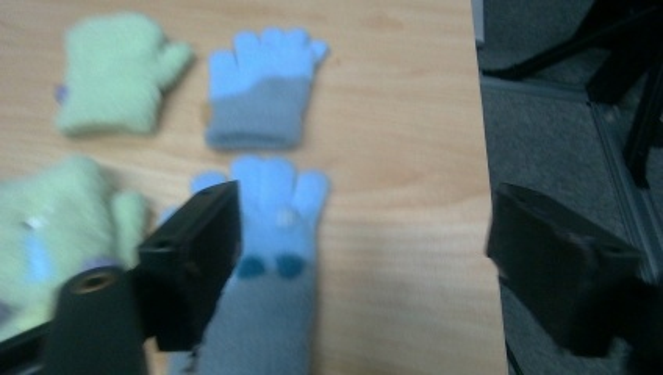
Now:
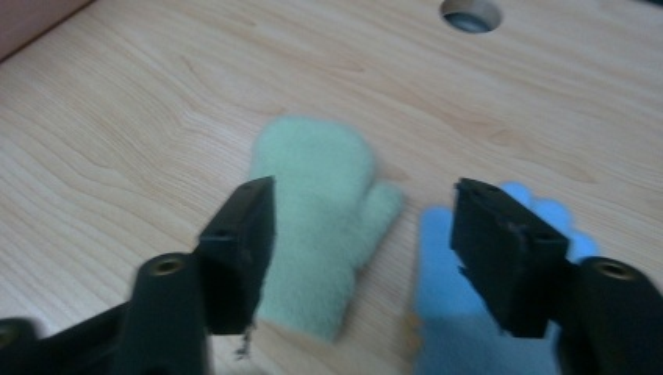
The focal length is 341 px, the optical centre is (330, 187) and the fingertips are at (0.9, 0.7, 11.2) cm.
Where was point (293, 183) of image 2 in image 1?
[100, 52]
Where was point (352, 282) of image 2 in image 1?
[158, 96]
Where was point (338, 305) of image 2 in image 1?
[149, 106]
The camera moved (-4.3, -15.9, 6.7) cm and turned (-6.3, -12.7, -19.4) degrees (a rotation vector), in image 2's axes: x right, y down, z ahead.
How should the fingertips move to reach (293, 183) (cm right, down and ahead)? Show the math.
Match in image 1: (100, 52)
Lens distortion: small
Corrected for the turn = (100, 52) rotated by (6.3, 12.7, 19.4) degrees = (245, -32)
Shift in y = -32 - 183 = -215 px
Pixels from centre = -32 - 187 = -219 px
Depth = (focal length · move down - pixels from centre · move ahead) / shift = (341 · (-15.9) - (-219) · 6.7) / (-215) = (-5421.9 - (-1467.3)) / (-215) = -3954.6 / (-215) = 18.4 cm
Right of the camera = (x - centre x) · depth / focal length = (293 - 330) · 18.4 / 341 = -2.0 cm
Down from the camera = (y - centre y) · depth / focal length = (183 - 187) · 18.4 / 341 = -0.2 cm
From the fingertips = (right, down, depth) - fingertips = (-2.0, -0.2, 18.4) - (0.9, 0.7, 11.2) = (-2.9, -0.9, 7.2) cm
Would closing now pinch that exact spot? no
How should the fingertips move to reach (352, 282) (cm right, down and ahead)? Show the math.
Match in image 1: (158, 96)
Lens distortion: small
Corrected for the turn = (158, 96) rotated by (6.3, 12.7, 19.4) degrees = (282, 24)
Shift in y = 24 - 282 = -258 px
Pixels from centre = 24 - 187 = -163 px
Depth = (focal length · move down - pixels from centre · move ahead) / shift = (341 · (-15.9) - (-163) · 6.7) / (-258) = (-5421.9 - (-1092.1)) / (-258) = -4329.8 / (-258) = 16.8 cm
Right of the camera = (x - centre x) · depth / focal length = (352 - 330) · 16.8 / 341 = 1.1 cm
Down from the camera = (y - centre y) · depth / focal length = (282 - 187) · 16.8 / 341 = 4.7 cm
From the fingertips = (right, down, depth) - fingertips = (1.1, 4.7, 16.8) - (0.9, 0.7, 11.2) = (0.2, 4.0, 5.6) cm
Would closing now pinch that exact spot? no
